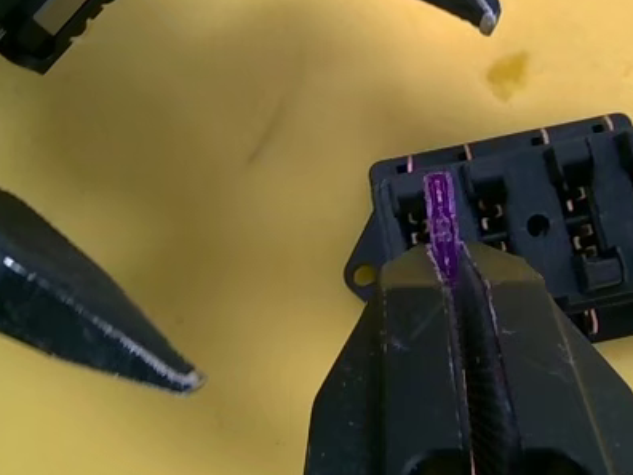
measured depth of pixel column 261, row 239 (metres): 0.162
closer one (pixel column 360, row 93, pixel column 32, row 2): pixel column 32, row 2
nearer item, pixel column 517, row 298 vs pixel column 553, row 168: pixel column 517, row 298
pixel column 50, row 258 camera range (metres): 0.098
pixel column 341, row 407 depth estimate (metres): 0.066
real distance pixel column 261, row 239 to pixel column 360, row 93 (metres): 0.046
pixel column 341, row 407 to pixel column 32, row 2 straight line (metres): 0.100
